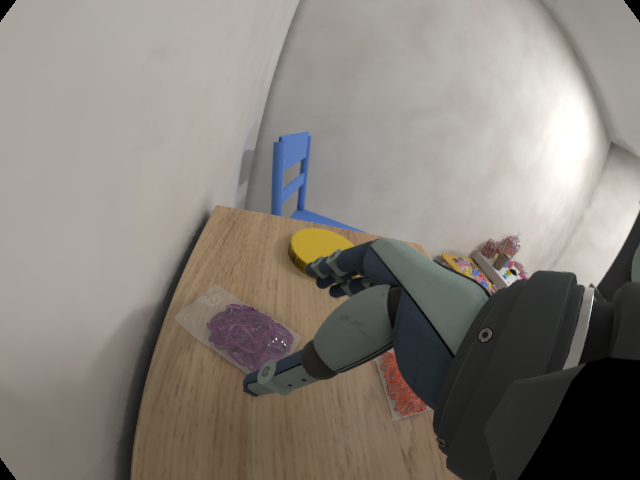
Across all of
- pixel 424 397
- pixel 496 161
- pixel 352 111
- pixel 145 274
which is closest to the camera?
pixel 424 397

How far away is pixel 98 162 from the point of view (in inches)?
2.91

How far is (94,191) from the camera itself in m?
0.076

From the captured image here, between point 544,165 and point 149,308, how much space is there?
8.071 feet

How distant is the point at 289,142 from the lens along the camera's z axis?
2.299 feet

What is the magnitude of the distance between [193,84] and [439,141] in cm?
131.3

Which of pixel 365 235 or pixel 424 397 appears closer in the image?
pixel 424 397

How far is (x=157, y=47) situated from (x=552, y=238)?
3.447 m

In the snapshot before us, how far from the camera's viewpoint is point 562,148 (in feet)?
3.863

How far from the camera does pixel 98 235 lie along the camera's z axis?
0.086 m

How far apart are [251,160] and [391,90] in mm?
765

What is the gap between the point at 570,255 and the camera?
191.4 centimetres

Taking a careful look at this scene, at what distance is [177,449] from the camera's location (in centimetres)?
9.0

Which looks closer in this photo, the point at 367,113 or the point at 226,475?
the point at 226,475

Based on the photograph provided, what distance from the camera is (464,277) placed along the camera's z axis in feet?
0.235

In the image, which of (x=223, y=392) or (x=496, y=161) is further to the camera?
(x=496, y=161)

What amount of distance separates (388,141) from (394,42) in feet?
1.749

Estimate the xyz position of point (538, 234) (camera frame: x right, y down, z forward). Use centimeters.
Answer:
(236.7, -6.0, 174.1)

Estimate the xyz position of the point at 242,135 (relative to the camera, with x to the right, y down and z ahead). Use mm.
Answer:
(-204, -275, 549)

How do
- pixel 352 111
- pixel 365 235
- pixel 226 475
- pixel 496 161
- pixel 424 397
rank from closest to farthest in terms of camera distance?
pixel 424 397, pixel 226 475, pixel 365 235, pixel 352 111, pixel 496 161

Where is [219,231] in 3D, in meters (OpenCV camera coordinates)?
(-0.141, -0.012, 0.308)

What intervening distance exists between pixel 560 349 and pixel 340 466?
0.175m

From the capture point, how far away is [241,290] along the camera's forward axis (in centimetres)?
23.6
